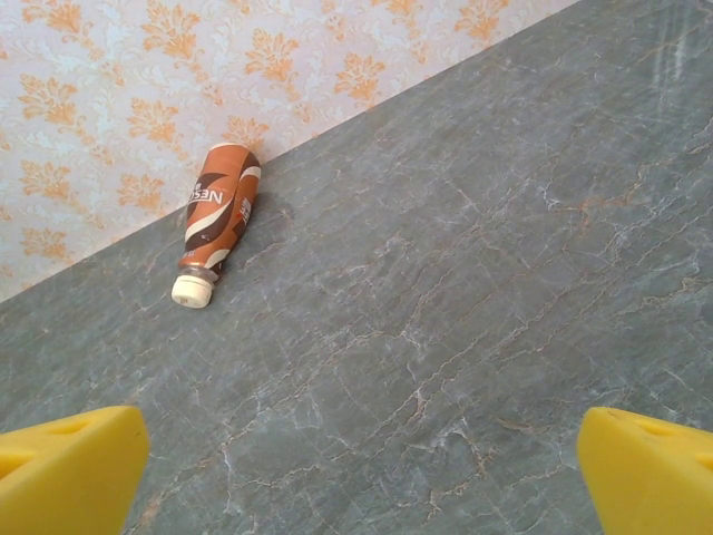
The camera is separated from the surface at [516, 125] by 37.9 cm.
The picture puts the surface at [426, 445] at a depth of 24.5 cm.
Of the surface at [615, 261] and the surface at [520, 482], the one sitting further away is the surface at [615, 261].
